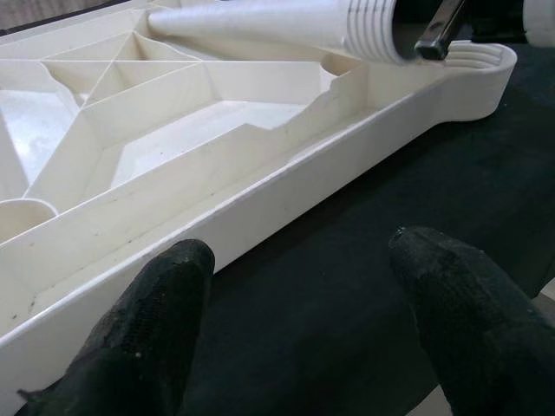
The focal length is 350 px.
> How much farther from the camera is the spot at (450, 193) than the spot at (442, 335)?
0.120 metres
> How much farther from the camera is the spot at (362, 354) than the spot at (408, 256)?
0.057 metres
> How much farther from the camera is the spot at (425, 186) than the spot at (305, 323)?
0.048 metres
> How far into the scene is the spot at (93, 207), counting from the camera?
0.160 metres
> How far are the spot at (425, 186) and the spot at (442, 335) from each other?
0.140 metres
